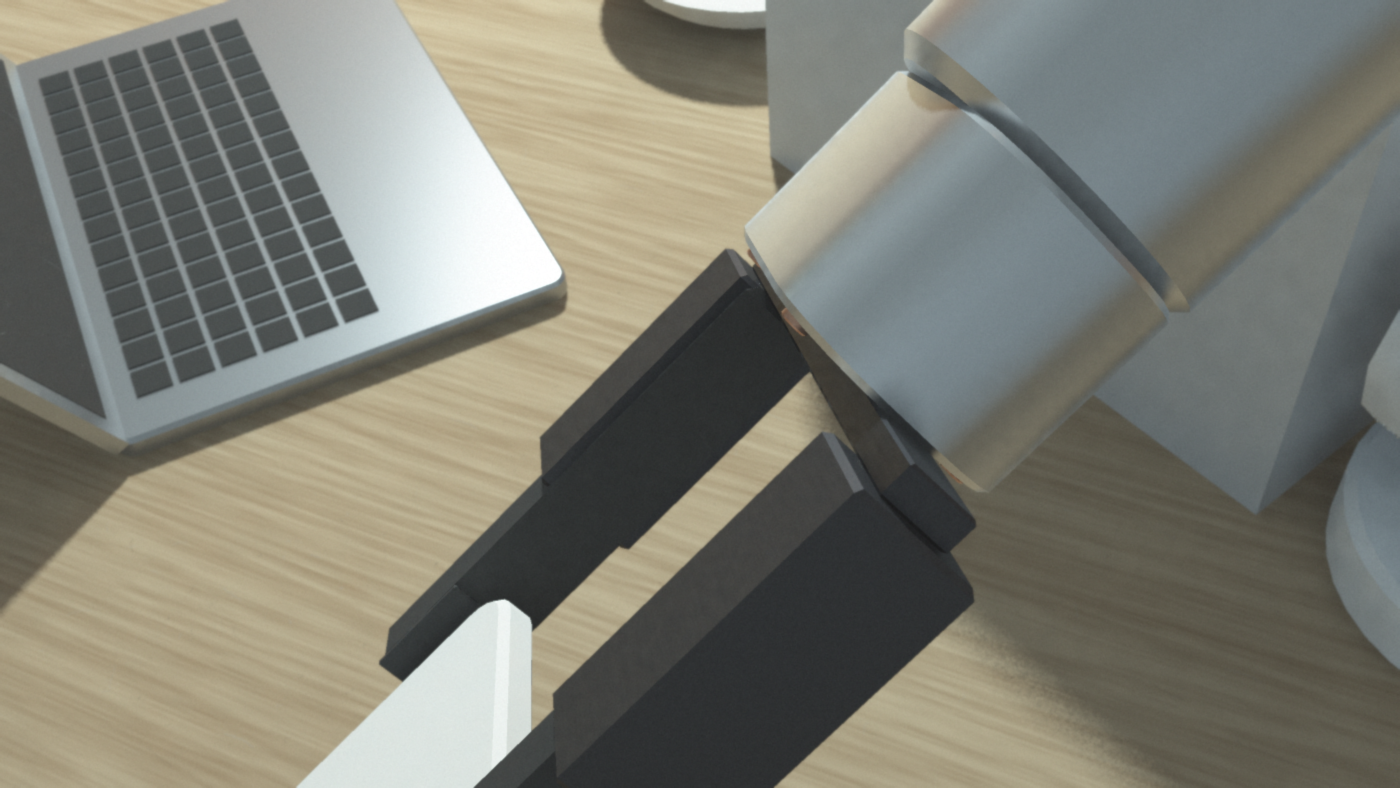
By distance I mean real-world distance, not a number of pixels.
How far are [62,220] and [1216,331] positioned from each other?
542mm

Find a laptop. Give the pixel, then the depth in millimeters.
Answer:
(242, 218), 744 millimeters

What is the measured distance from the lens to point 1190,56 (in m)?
0.20

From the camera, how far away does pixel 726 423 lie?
0.28m

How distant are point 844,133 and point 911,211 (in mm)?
39

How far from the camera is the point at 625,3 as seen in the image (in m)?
0.87

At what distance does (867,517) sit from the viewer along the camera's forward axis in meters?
0.18

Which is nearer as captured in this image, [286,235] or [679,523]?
[679,523]

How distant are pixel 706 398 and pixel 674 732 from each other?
0.10m

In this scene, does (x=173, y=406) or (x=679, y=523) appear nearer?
(x=679, y=523)

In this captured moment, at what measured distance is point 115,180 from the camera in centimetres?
76.8

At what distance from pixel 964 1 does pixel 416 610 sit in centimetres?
15.3

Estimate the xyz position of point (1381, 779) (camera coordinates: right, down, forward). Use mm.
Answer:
(236, 133, 528)

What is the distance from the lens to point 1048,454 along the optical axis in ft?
2.07

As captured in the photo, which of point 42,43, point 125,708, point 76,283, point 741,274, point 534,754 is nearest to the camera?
point 534,754

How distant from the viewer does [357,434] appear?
0.66 m

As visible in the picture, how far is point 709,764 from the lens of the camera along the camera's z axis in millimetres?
193

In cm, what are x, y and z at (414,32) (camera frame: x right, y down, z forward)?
(-15.8, -19.9, 84.2)
